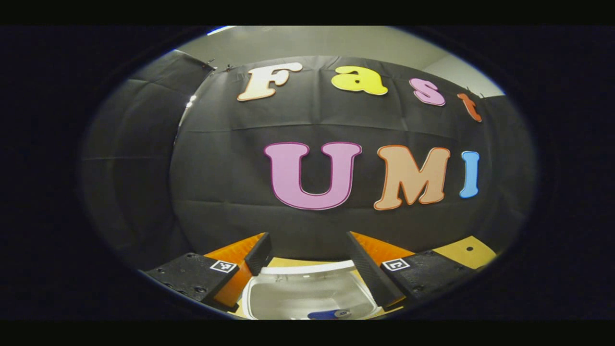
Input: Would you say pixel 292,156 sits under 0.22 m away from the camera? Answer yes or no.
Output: No.
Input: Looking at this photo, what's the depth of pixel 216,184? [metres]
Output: About 0.53 m.
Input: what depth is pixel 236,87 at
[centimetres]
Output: About 52 cm.
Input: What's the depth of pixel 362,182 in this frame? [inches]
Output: About 19 in.
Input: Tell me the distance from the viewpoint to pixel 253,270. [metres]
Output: About 0.09 m.
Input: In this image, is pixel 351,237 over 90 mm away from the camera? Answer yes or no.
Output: Yes.
